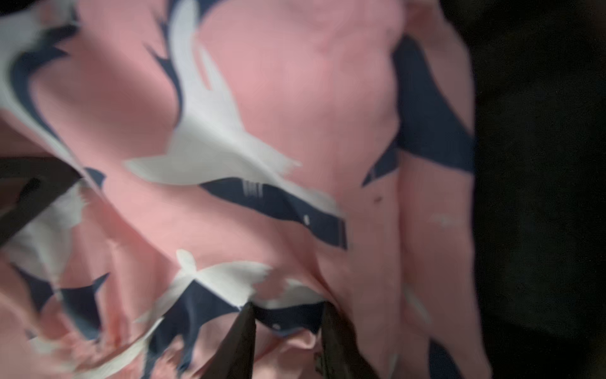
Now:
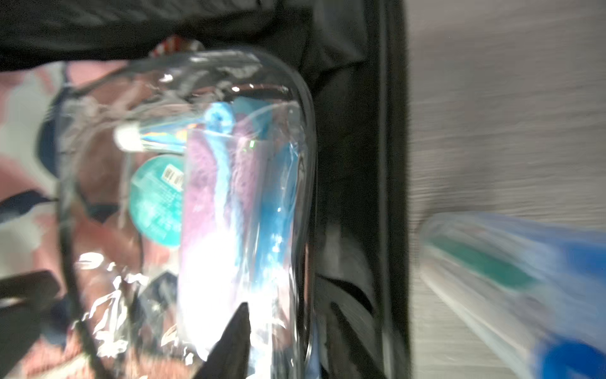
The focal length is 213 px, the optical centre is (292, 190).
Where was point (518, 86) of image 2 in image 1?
out of view
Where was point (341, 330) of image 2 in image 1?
on the gripper
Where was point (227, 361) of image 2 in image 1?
on the gripper
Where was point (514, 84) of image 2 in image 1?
out of view
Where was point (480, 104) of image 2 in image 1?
out of view
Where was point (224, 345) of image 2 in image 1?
on the gripper
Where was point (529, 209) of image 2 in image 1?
out of view
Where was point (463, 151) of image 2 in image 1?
out of view
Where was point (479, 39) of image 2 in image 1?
out of view
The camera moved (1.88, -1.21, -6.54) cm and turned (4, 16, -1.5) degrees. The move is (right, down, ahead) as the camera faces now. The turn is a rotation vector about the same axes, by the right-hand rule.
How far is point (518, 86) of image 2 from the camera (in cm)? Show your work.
Same point in image 1: out of view, so can't triangulate
Depth ≈ 17.0 cm
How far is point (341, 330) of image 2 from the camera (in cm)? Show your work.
Same point in image 1: it moves with the camera, so can't triangulate
Depth ≈ 8.6 cm
